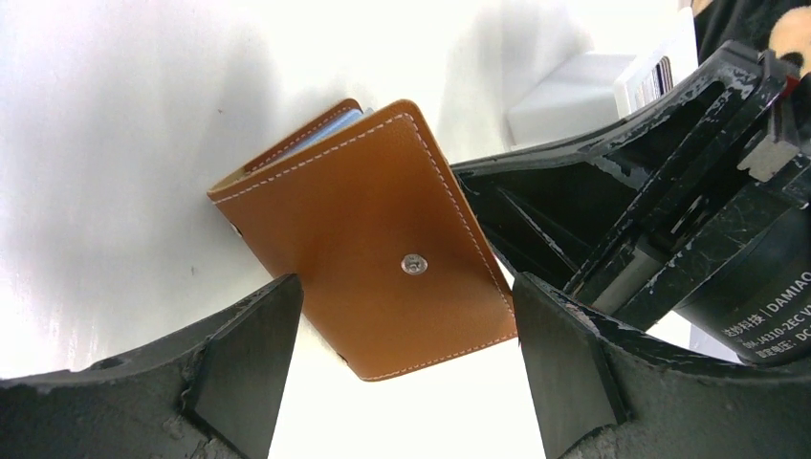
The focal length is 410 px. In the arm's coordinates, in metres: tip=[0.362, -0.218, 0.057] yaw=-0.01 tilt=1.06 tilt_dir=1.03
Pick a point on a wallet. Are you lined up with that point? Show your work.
Wallet: pixel (344, 206)
Going straight down, the gripper lands at: (406, 282)
Gap right in the image ≈ -0.024 m
Gap up in the image ≈ 0.027 m
Image right, in the arm's axes = (cos(yaw), sin(yaw)) = (cos(-0.01), sin(-0.01)) = (1.000, -0.010)
Image up, in the arm's axes = (-sin(yaw), cos(yaw)) = (0.010, 1.000)
Move = gap right * image right + gap up * image up = -0.024 * (1.000, -0.010) + 0.027 * (0.010, 1.000) = (-0.024, 0.027) m
Goal = tip + move = (0.362, -0.218) + (-0.024, 0.027) = (0.338, -0.191) m
Length of the move = sqrt((-0.024)^2 + 0.027^2) = 0.036 m
Lined up (within 0.02 m)? 0.036 >= 0.02, so no
